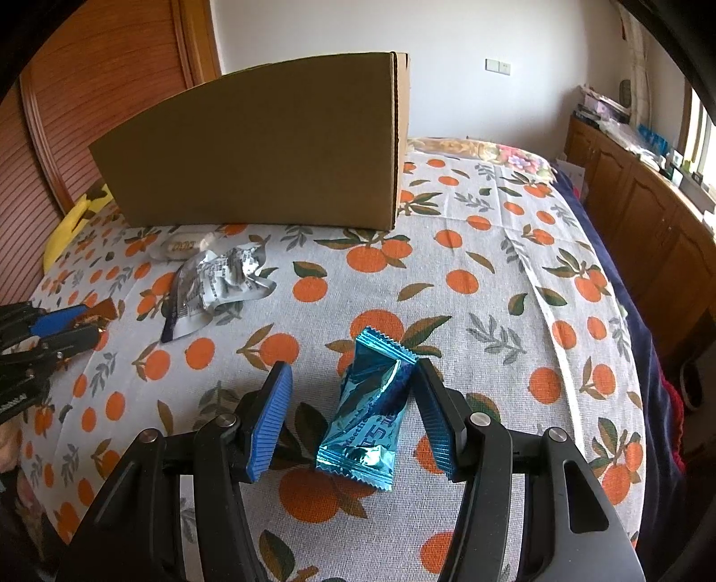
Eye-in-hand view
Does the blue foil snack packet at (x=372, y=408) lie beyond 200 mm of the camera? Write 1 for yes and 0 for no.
0
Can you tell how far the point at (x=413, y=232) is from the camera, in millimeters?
190
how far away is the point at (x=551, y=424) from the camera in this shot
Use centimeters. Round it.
10
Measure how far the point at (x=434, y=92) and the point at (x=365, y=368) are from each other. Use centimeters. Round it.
194
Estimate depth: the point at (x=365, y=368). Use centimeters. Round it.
11
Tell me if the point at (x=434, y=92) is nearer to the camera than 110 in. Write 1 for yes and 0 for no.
1
